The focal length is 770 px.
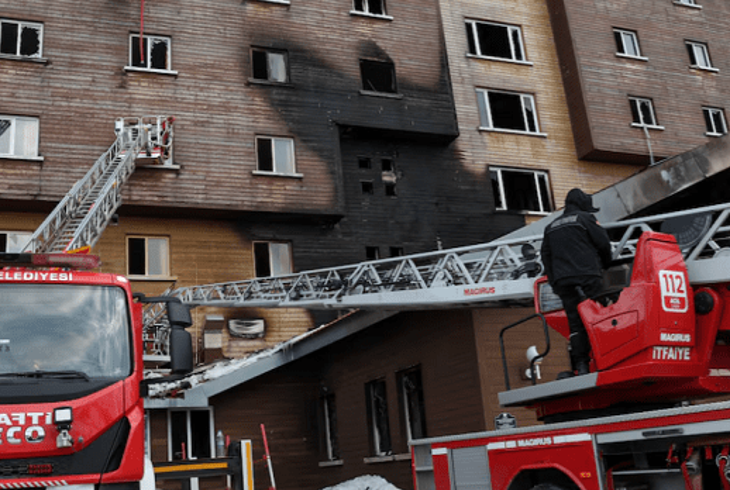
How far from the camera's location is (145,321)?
18347mm

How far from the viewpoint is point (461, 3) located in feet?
89.6

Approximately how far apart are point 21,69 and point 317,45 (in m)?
8.67

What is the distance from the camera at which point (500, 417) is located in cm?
852

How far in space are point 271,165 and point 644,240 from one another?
53.5ft

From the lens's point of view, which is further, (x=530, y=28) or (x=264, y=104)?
(x=530, y=28)

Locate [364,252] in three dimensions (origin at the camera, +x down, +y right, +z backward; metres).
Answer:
(0.24, -0.03, -23.33)

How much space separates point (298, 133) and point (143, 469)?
17.6 metres

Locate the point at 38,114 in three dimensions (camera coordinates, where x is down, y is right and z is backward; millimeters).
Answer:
(-3473, -8682, -20169)

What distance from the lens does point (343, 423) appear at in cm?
1875

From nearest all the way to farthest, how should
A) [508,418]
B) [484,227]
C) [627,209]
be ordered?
[508,418]
[627,209]
[484,227]

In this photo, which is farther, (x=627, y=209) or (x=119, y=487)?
(x=627, y=209)

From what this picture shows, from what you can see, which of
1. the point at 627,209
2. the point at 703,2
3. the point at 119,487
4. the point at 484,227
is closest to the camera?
the point at 119,487

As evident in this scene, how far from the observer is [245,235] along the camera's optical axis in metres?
22.1

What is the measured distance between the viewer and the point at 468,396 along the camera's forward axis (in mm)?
13882

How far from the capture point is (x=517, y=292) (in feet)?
34.9

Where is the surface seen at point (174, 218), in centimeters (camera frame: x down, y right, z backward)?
(-74, -540, -2159)

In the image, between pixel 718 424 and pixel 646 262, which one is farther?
pixel 646 262

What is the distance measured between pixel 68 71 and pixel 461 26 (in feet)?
43.4

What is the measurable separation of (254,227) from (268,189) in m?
1.24

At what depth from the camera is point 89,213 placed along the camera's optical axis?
18024 millimetres

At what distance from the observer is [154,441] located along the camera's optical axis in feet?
62.1

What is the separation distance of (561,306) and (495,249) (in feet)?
11.0
